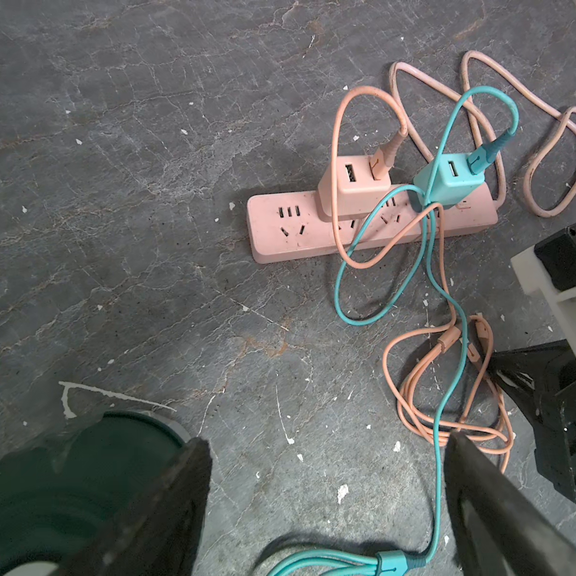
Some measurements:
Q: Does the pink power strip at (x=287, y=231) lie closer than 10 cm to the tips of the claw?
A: no
